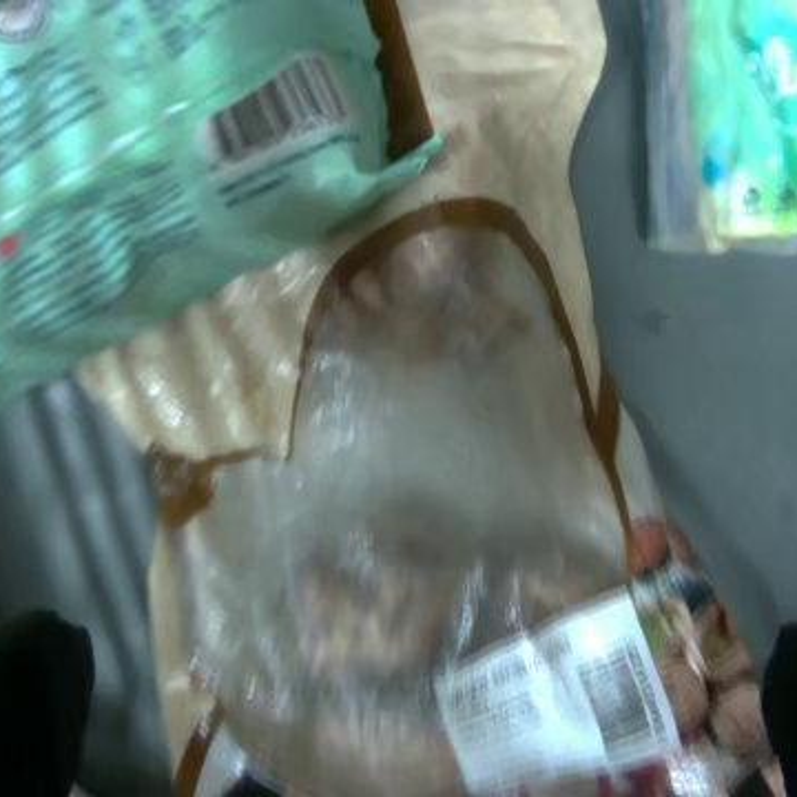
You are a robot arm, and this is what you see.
Q1. Determine the displacement, expressed in the gripper frame, that brings the fingertips to the printed barcode at (x=297, y=107). Reply in plain English.
A1. The three-part move needed to put the fingertips on the printed barcode at (x=297, y=107) is 2.1 cm left, 6.3 cm up and 6.4 cm forward.

Q2. Before approaching the mint-green packet at (x=780, y=129), how far must I move horizontally and vertically to be lined up? Reply in plain English.
A2. The horizontal and vertical correction to target the mint-green packet at (x=780, y=129) is 7.3 cm right and 5.8 cm up.

Q3. How far does the hand have to reach forward to get level with the mint-green packet at (x=780, y=129)? Reply in plain English.
A3. In the gripper's forward direction, the gap from the tips to the mint-green packet at (x=780, y=129) measures 8.4 cm.

